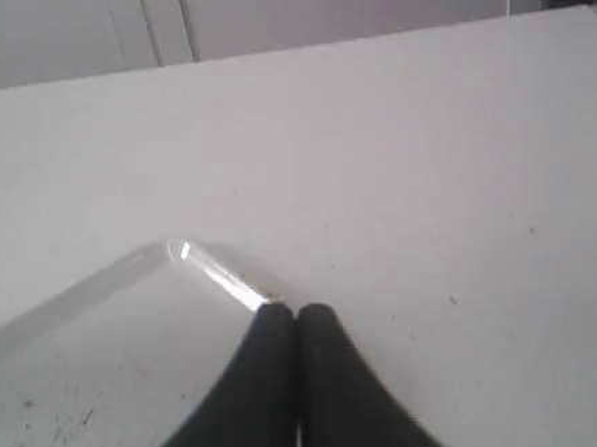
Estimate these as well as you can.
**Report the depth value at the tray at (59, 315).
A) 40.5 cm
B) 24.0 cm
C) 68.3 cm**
A

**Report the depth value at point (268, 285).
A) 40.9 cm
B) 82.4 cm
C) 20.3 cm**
A

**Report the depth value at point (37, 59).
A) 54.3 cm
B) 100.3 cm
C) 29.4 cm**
B

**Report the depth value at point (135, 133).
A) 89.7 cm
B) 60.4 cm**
B

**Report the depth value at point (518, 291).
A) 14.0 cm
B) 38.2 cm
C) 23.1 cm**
B

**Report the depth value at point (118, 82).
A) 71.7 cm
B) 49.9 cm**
A

